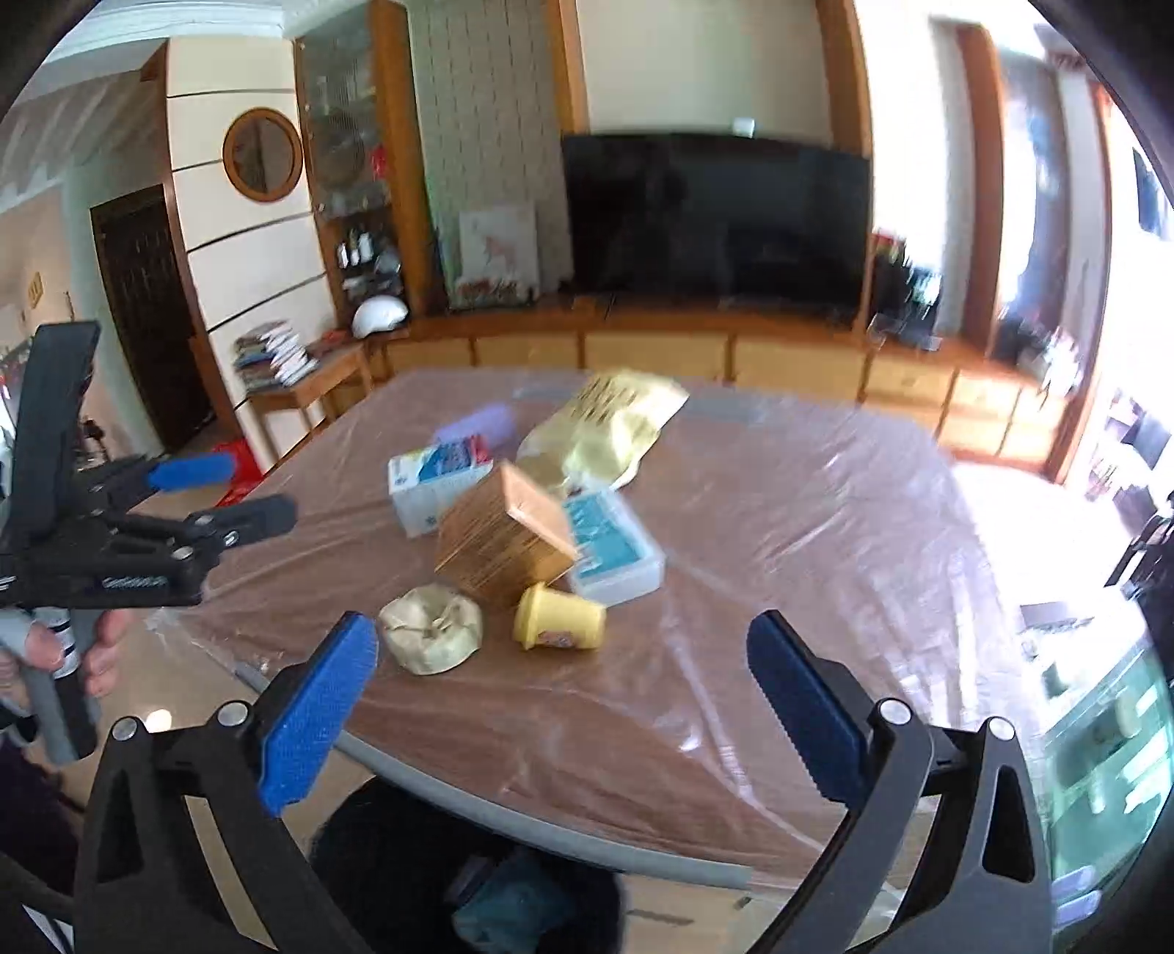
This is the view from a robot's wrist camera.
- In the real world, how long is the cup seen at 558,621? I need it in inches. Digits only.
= 1.9
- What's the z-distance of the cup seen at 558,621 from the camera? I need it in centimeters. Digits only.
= 23.0
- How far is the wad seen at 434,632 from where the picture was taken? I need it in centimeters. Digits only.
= 22.9
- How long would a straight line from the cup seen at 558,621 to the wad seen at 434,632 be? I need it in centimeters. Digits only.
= 6.8
